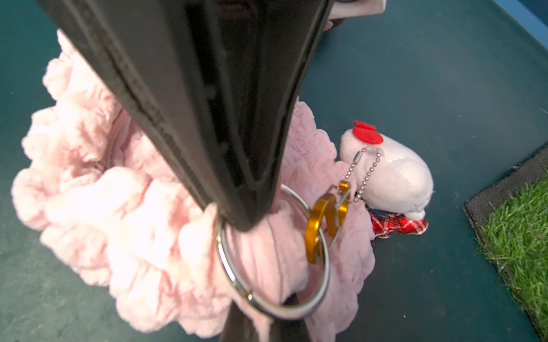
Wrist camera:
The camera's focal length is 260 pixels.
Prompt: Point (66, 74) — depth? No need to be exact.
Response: About 105 mm.

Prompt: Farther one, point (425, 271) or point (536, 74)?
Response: Point (536, 74).

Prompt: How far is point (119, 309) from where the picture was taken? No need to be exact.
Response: About 90 mm.

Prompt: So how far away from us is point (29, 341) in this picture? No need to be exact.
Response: About 140 mm.

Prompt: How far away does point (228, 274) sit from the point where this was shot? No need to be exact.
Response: About 78 mm.

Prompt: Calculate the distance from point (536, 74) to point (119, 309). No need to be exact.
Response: About 541 mm.

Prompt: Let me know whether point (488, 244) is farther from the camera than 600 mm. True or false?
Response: False.

